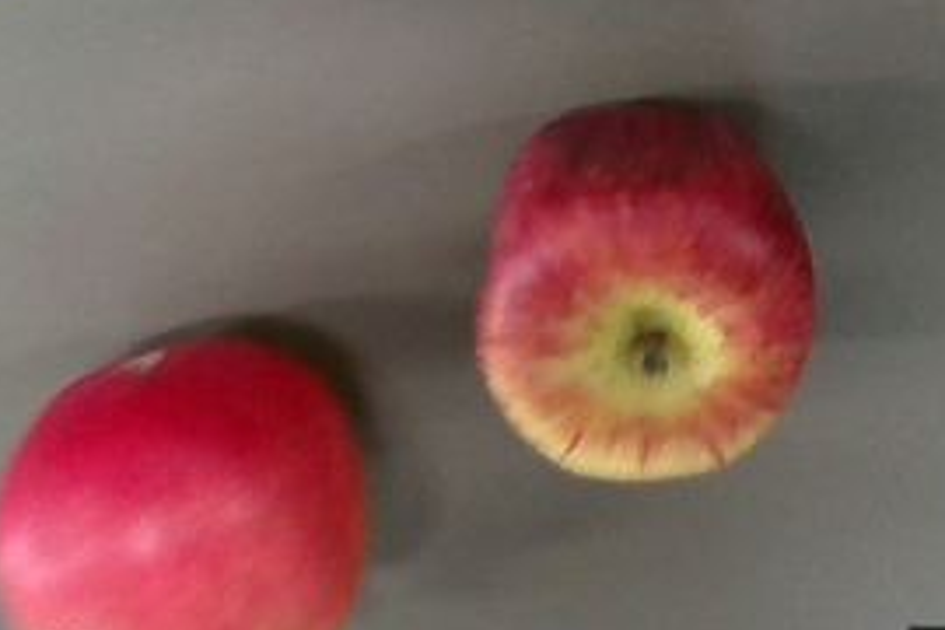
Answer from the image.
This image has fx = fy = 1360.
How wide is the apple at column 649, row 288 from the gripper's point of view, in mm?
That'd be about 62mm.
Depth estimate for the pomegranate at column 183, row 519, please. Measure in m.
Around 0.267m.
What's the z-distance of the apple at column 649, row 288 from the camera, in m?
I'd estimate 0.247m.
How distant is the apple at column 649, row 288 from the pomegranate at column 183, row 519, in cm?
Looks like 10.5cm.
